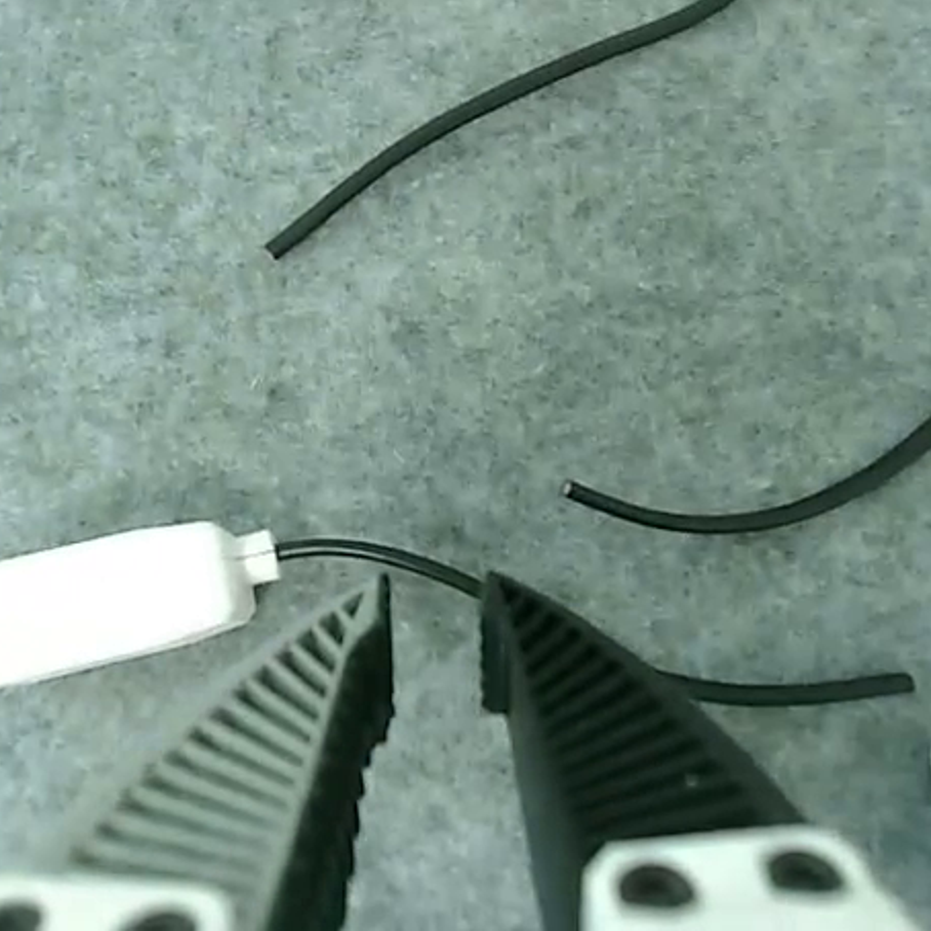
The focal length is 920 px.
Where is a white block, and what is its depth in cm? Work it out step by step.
Location: (83, 599)
Edges: (95, 540), (122, 660)
Span in pixels = √((122 − 95)² + (660 − 540)²) = 123 px
Real span ≈ 2.2 cm
Distance from the camera = focal length × real span ÷ span in pixels = 920 × 2.2 ÷ 123 = 16.5 cm
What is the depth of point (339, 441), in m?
0.199
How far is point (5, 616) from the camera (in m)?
0.161
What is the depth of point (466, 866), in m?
0.180
